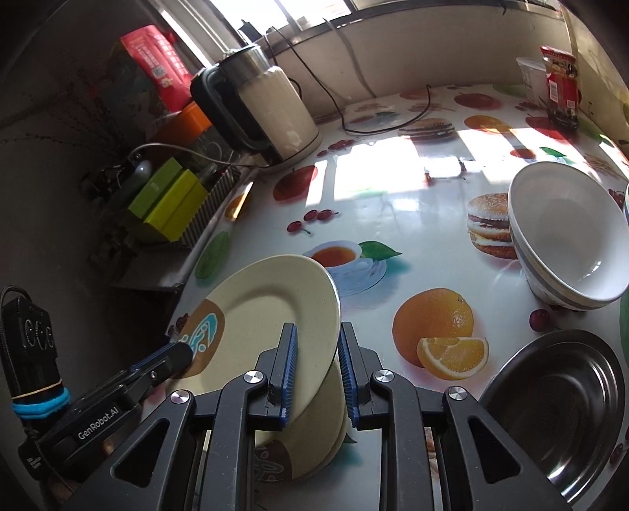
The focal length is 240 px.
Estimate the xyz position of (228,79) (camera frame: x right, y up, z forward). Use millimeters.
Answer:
(-135, 297, 280)

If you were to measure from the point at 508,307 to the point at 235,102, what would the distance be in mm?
433

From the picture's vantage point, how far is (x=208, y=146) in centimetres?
51.0

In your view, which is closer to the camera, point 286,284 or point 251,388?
point 251,388

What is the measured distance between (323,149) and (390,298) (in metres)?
0.315

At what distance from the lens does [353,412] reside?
0.215 feet

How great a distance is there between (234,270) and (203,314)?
5.78 inches

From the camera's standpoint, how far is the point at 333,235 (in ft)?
0.870

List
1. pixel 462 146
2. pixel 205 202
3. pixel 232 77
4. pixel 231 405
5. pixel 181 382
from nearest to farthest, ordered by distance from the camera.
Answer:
pixel 231 405
pixel 181 382
pixel 462 146
pixel 232 77
pixel 205 202

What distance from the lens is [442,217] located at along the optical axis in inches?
8.26

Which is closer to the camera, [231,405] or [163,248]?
[231,405]

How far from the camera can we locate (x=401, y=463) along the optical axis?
0.131ft

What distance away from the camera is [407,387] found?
0.069 metres

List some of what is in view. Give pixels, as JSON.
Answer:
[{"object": "red-labelled jar", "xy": [560, 87]}, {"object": "steel bowl", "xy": [558, 401]}]

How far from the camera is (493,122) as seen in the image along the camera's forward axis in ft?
0.803

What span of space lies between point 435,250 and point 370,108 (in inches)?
15.87

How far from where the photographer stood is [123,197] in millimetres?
392

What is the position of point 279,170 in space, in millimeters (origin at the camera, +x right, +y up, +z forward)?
(-64, 180, 421)
